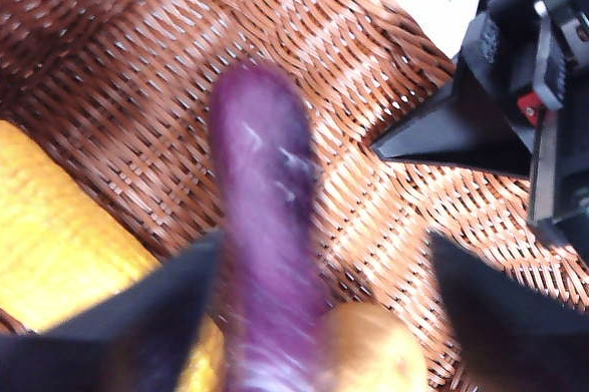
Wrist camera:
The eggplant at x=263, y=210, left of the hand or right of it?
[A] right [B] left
[B]
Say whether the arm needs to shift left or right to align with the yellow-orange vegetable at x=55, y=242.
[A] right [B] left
[B]
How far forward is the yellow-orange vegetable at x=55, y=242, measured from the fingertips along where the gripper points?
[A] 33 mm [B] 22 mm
[A]
